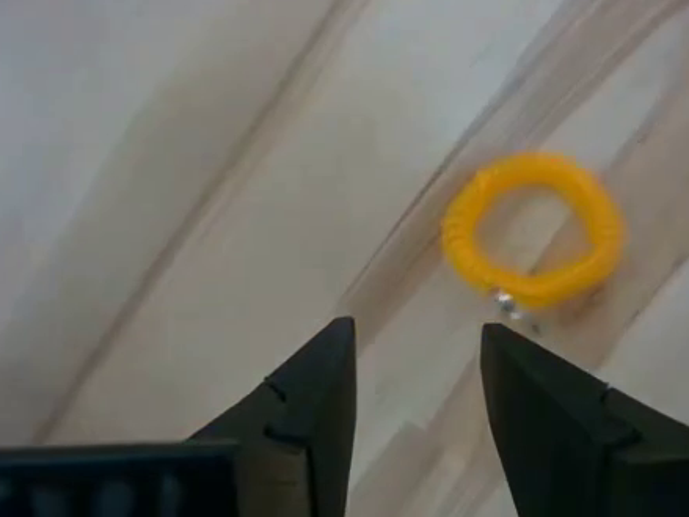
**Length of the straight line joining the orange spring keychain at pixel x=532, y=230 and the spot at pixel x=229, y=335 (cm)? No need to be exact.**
11

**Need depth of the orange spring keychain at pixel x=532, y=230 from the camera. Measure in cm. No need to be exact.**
16

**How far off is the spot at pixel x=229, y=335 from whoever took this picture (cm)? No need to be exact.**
17

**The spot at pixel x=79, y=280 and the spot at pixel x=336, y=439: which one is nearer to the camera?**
spot at pixel x=336, y=439

